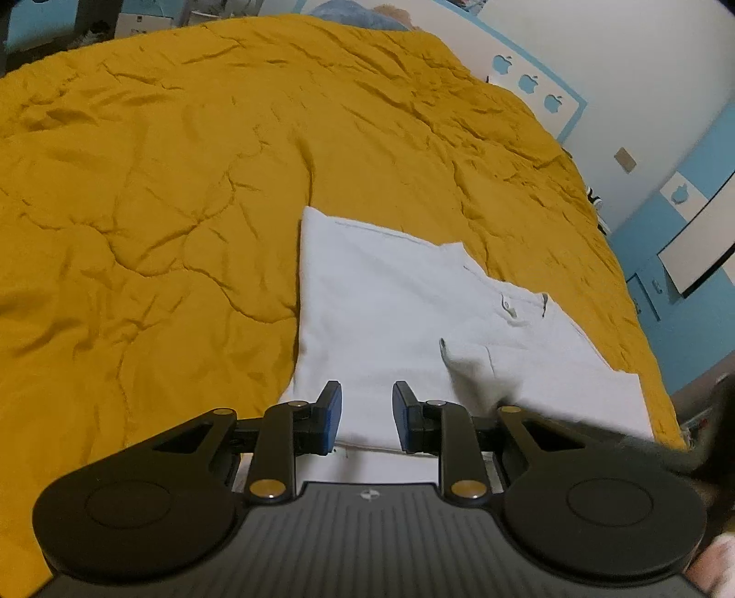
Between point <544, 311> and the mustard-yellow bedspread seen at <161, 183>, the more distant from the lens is point <544, 311>.
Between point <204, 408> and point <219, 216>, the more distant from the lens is point <219, 216>.
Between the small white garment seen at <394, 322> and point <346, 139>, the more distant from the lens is point <346, 139>.
